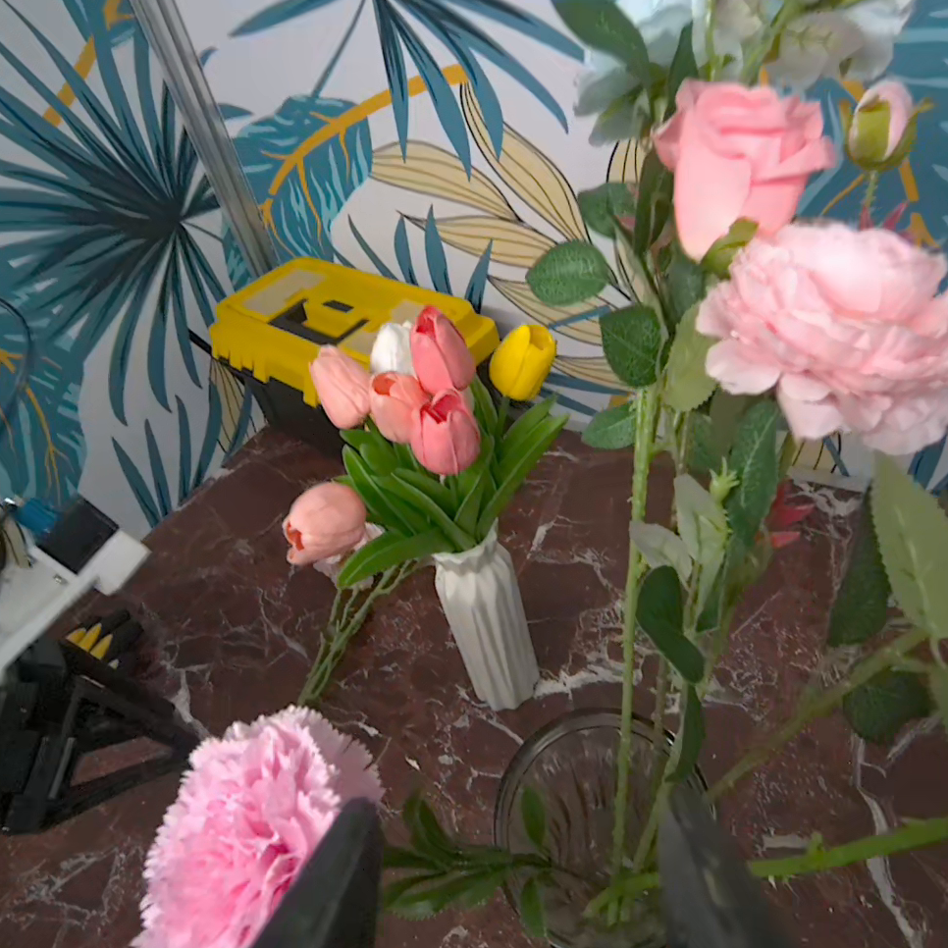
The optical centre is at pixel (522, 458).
Tell me the x, y, z offset in cm from the gripper's fingertips to the pink carnation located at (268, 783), along camera axes x right, y down, z forward.

(-6.8, 3.4, 8.4)

